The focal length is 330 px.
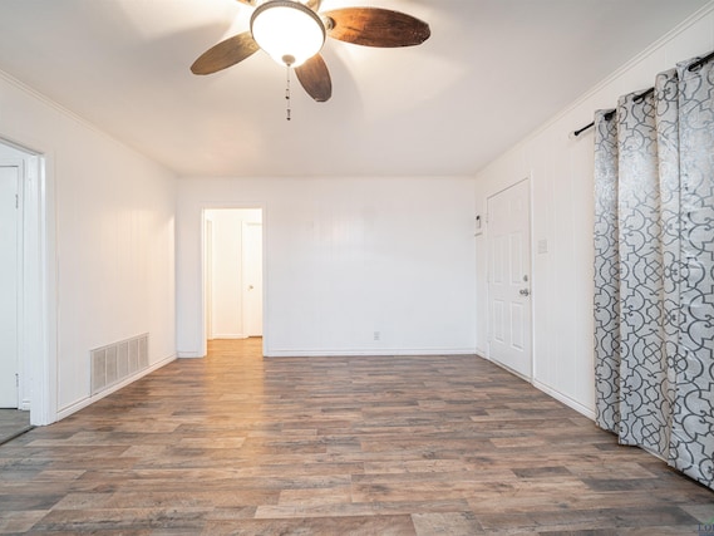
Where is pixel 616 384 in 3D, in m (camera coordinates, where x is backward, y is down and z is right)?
(-2.25, 0.78, 1.73)

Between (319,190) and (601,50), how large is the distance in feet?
10.6

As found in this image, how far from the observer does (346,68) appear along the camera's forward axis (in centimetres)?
214

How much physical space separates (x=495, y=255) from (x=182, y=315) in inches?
163

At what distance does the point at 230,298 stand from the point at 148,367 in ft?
7.53

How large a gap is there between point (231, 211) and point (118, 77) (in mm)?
3802

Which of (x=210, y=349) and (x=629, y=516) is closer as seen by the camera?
(x=629, y=516)

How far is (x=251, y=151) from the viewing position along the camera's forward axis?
11.8 ft

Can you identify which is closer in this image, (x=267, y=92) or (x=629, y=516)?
(x=629, y=516)

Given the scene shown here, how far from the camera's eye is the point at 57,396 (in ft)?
8.39

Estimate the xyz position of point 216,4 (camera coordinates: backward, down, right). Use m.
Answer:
(-1.62, -1.28, -0.68)

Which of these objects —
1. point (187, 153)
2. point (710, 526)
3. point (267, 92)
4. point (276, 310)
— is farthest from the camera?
point (276, 310)

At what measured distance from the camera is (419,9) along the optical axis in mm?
1680

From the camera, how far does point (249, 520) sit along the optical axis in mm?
1529

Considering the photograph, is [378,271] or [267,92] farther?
[378,271]

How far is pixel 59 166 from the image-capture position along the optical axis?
8.56ft

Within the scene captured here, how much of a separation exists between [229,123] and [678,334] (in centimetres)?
343

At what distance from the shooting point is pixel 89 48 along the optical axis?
192 cm

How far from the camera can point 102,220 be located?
3065 mm

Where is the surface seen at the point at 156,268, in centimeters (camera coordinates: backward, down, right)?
(-399, 0, -241)

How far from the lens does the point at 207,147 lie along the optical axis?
11.4ft

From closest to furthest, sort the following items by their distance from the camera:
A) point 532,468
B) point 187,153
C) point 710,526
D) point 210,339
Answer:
point 710,526 → point 532,468 → point 187,153 → point 210,339

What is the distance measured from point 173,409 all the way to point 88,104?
2.51 m
